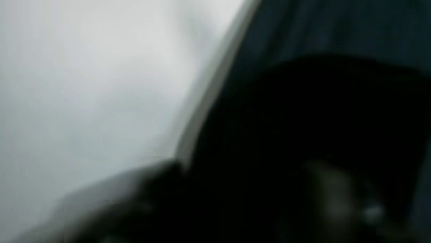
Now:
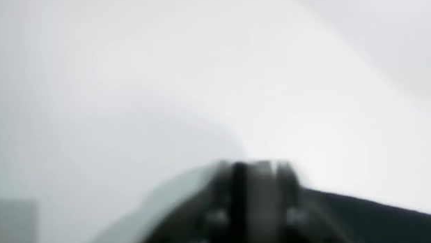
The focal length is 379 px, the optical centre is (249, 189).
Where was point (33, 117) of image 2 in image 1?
out of view
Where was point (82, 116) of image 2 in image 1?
out of view
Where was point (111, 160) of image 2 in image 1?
out of view
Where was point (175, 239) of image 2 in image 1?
on the gripper
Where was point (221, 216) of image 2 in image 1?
on the gripper
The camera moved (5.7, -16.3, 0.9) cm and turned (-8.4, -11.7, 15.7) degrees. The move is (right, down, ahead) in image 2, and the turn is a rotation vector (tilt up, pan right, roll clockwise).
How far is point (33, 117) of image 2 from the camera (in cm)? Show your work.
Match in image 1: out of view, so can't triangulate
Depth ≈ 11.6 cm
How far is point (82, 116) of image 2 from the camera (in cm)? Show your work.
Match in image 1: out of view, so can't triangulate
Depth ≈ 11.9 cm
